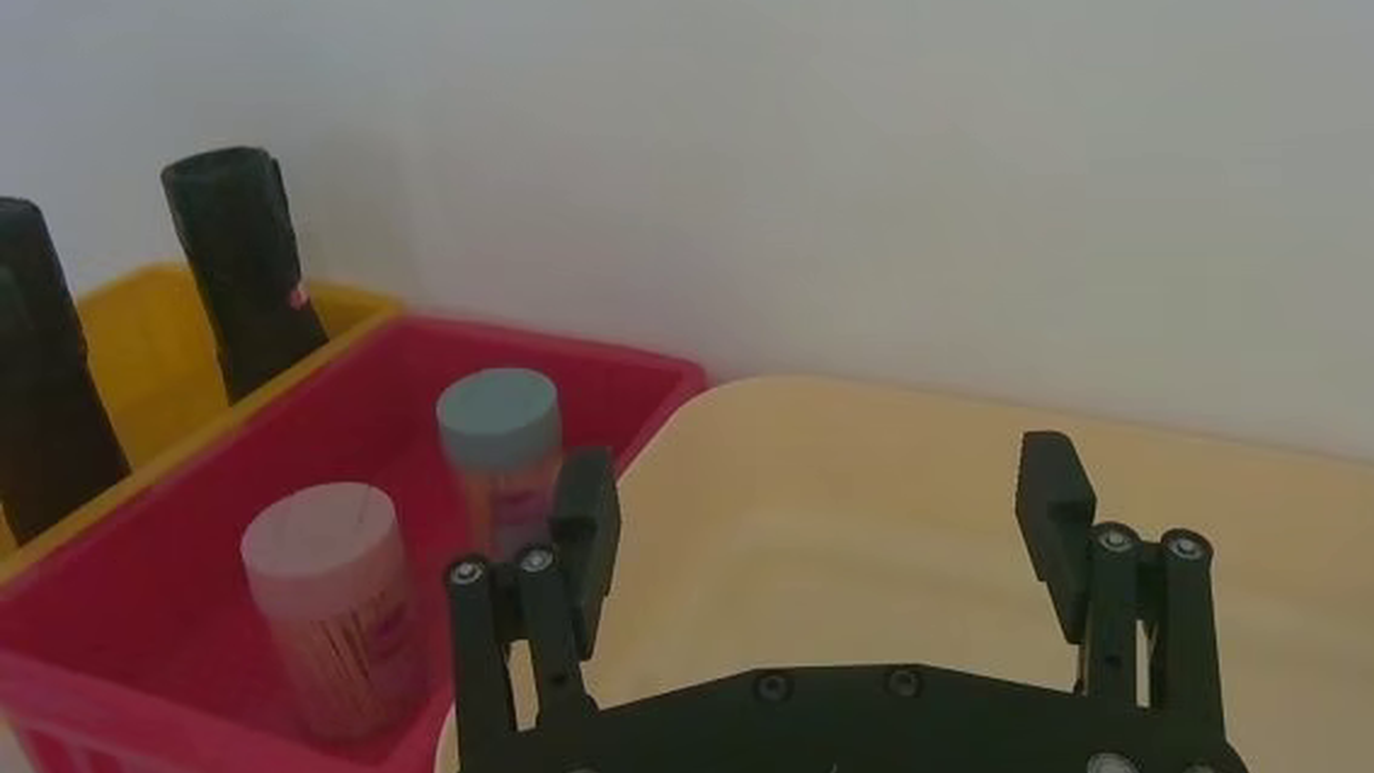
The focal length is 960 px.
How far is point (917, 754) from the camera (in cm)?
10.7
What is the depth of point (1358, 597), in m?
0.374
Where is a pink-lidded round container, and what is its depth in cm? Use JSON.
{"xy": [325, 563], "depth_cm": 30.9}
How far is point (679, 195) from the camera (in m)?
0.433
